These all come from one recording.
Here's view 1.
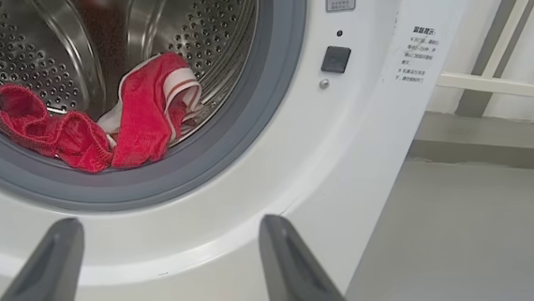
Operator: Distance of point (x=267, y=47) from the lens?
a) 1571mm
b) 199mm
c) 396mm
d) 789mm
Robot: c) 396mm
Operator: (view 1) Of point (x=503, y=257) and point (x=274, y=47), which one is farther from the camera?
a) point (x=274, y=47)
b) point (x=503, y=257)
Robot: b) point (x=503, y=257)
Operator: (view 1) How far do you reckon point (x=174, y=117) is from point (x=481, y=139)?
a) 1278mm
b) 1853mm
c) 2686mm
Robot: a) 1278mm
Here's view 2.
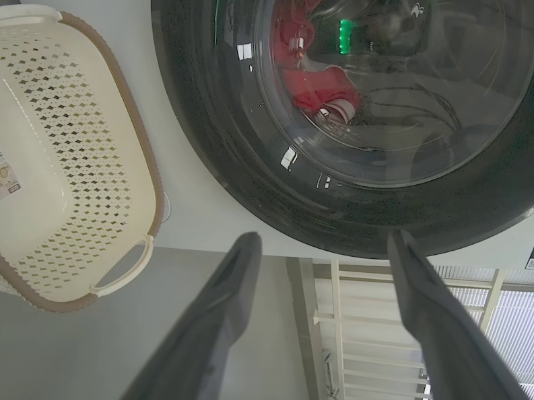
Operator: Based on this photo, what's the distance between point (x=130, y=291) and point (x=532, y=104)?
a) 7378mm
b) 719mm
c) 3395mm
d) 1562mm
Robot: b) 719mm
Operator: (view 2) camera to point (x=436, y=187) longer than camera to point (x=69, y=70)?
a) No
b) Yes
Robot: a) No
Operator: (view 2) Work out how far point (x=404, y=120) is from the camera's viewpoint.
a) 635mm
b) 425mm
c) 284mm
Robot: b) 425mm
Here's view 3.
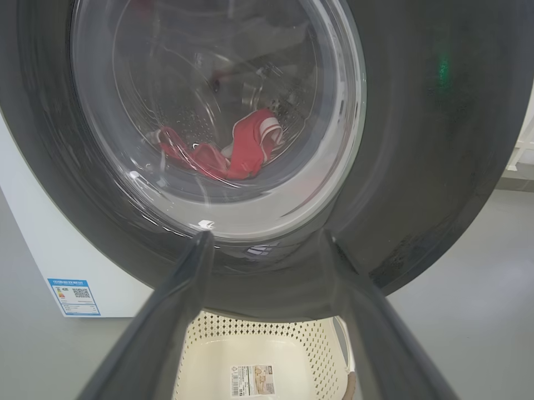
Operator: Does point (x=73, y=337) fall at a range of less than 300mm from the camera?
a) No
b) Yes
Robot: a) No
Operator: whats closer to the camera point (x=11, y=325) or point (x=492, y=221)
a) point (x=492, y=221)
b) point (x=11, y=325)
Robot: b) point (x=11, y=325)
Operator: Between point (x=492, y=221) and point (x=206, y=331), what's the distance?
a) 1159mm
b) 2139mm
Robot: a) 1159mm
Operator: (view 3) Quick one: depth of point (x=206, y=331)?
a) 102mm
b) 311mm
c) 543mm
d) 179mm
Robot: c) 543mm
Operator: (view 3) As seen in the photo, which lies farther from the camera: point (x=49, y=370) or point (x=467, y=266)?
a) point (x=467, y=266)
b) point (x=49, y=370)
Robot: a) point (x=467, y=266)
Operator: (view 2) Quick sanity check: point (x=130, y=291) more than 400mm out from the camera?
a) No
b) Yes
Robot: b) Yes
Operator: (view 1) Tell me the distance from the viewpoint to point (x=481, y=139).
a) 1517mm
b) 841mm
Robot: a) 1517mm
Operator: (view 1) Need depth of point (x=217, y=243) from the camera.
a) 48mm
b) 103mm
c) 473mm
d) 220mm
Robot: c) 473mm
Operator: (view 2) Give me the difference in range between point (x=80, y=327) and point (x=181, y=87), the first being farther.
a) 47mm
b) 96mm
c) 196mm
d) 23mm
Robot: c) 196mm
